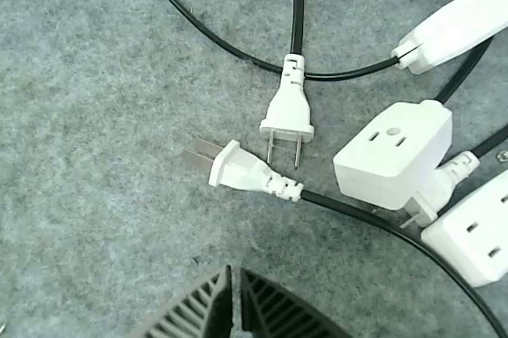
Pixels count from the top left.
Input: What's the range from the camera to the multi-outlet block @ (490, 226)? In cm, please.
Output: Looks like 13.3cm.
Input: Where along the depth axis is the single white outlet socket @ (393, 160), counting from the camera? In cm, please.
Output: It's about 12.2cm away.
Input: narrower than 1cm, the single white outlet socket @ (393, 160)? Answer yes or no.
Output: no
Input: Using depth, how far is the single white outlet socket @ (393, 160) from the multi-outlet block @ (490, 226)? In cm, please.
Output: Estimated: 4.2cm.
